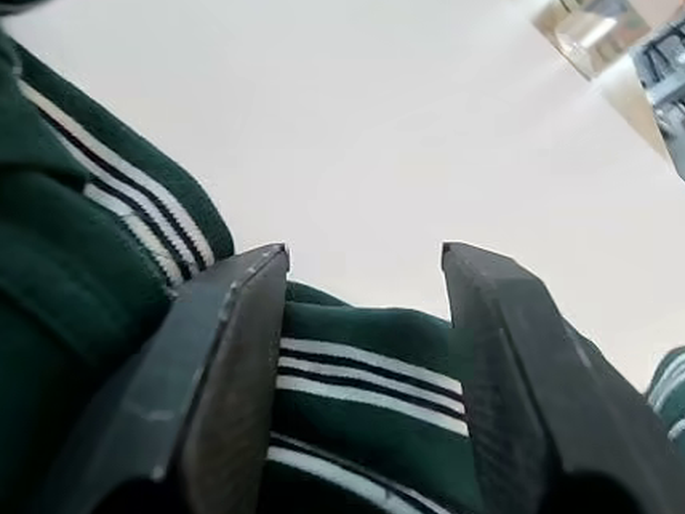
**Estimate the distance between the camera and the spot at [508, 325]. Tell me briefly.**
Somewhere near 0.066 m.

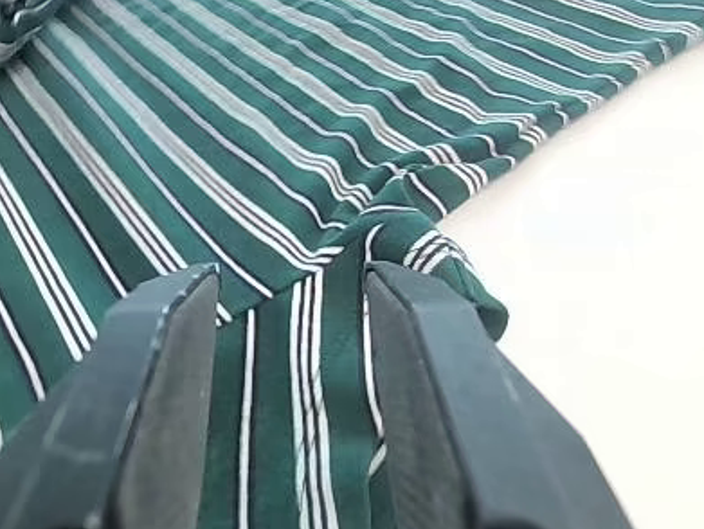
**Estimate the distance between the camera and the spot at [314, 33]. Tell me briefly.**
Somewhere near 0.330 m.

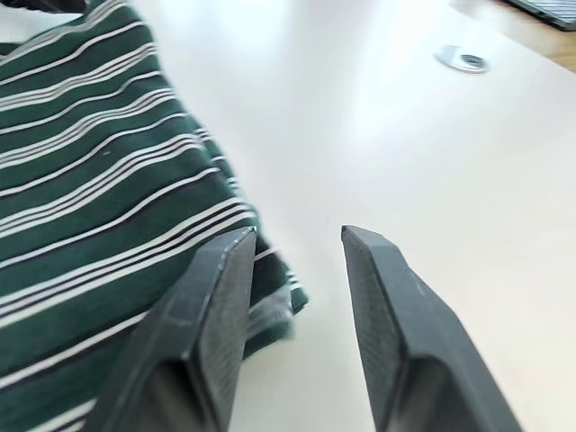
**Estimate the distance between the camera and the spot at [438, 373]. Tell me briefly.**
Somewhere near 0.053 m.

